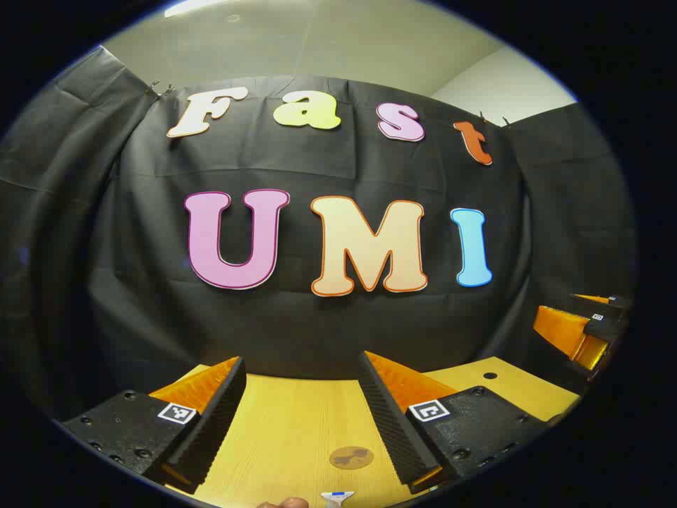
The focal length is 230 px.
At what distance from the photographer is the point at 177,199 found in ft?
1.782

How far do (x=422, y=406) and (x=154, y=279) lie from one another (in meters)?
0.731

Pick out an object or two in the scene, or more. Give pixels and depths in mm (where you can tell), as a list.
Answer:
- wooden desktop (288,423): 377 mm
- round brown coaster (351,458)

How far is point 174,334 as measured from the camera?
20.53 inches

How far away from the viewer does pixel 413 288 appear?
0.638 metres

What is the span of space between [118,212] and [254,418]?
2.707 feet

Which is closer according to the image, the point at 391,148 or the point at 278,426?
the point at 278,426

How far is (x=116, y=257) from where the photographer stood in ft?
1.477

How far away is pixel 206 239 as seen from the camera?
1.793 ft

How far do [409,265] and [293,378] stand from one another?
1.740 feet

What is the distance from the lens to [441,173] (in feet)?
2.278

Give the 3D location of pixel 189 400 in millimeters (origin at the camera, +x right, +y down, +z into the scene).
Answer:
(-63, 76, 64)

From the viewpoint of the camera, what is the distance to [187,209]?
1.791 feet

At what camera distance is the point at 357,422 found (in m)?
0.400

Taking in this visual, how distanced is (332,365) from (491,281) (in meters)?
0.642

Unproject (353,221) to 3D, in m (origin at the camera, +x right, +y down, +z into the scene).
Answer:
(0.044, -0.103, 0.620)

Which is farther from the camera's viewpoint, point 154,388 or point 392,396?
point 154,388

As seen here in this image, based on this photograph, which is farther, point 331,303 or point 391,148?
point 391,148
